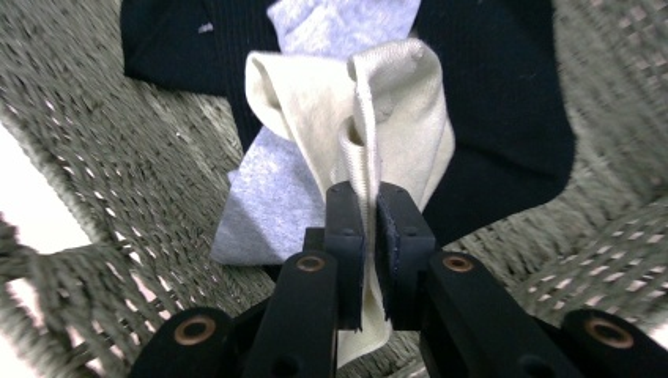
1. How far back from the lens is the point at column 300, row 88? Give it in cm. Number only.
14.3
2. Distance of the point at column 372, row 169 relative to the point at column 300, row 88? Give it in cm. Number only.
6.3
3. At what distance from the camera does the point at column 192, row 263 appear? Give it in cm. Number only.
17.8
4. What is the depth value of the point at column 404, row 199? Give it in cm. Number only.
9.5
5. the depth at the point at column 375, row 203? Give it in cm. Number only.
10.1
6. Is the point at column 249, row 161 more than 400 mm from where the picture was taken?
no
